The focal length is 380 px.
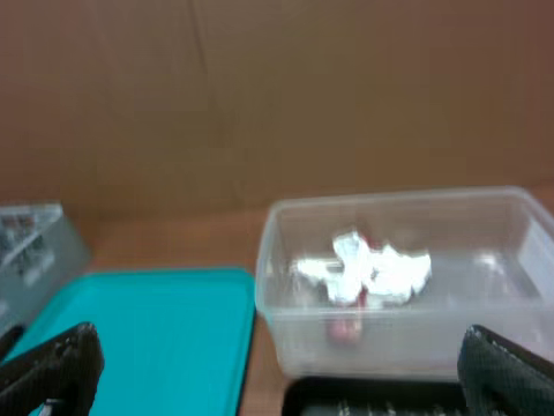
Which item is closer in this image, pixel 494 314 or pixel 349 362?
pixel 494 314

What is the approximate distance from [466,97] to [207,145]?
42.4cm

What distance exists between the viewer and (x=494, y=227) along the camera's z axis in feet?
1.559

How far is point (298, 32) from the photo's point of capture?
1.763ft

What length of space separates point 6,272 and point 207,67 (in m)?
0.400

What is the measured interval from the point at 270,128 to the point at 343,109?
0.400 ft

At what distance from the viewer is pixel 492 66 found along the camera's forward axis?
0.546m

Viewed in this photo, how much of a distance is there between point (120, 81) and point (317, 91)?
1.027 ft

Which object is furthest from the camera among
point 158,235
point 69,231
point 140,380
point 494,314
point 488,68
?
point 158,235

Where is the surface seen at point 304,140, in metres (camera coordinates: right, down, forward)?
(0.046, -0.113, 0.628)

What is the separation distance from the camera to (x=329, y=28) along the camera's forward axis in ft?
1.742

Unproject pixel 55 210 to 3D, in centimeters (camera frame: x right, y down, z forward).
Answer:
(-35.6, 0.5, 60.1)

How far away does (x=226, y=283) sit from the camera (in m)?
0.538

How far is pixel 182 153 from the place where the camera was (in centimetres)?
65.7

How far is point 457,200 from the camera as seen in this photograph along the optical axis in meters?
0.463

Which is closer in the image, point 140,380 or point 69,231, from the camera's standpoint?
point 140,380

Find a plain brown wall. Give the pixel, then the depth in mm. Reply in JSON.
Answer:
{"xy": [259, 93], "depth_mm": 589}

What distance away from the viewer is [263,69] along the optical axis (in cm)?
56.8
